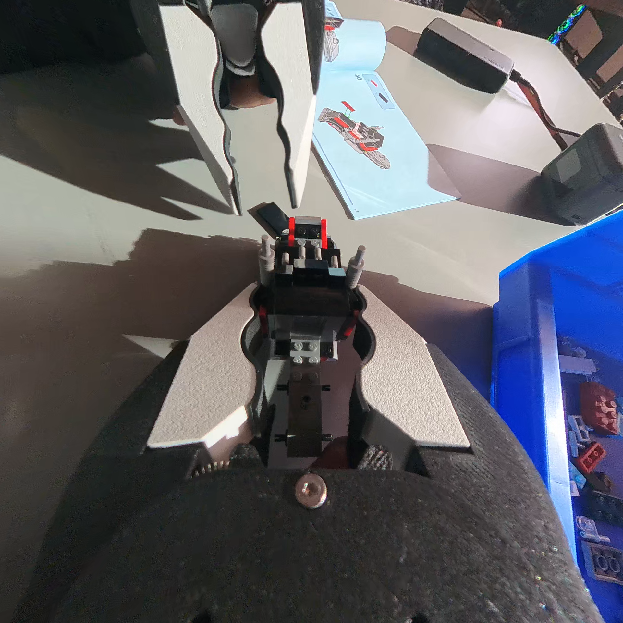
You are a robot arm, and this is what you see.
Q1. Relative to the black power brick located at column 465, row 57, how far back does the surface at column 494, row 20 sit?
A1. 2353 mm

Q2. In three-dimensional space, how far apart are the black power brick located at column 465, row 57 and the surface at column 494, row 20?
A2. 3937 mm

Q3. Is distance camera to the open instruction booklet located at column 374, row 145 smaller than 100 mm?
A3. no

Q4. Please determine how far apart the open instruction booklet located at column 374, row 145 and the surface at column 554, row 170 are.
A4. 202 mm

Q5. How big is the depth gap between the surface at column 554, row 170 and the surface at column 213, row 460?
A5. 218 mm

